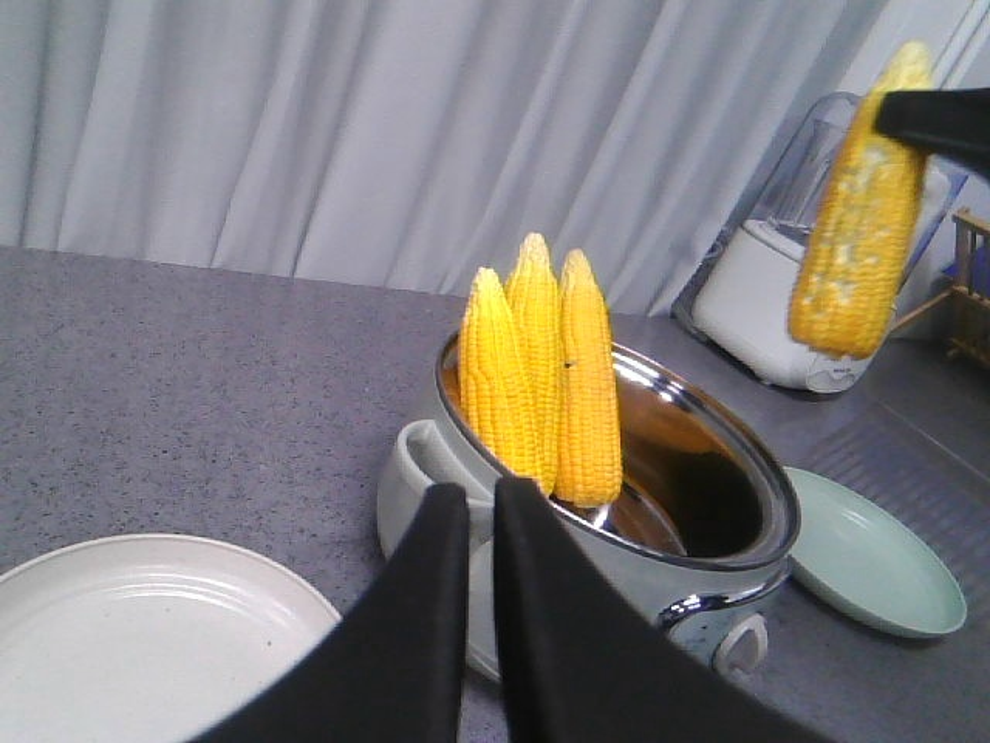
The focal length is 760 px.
Scanning this image left to right, as in English, would you reach the pot seen at x=696, y=537 before or after the centre?
=> after
To slide the white plate seen at x=143, y=635 toward the centre of the photo, which side of it should I push, left or right?
=> left
Scanning this image right to left, as in Arabic, would you reach the white plate seen at x=143, y=635 after or before the centre?
=> after
